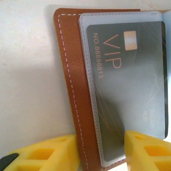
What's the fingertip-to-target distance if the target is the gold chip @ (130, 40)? 6.5 cm
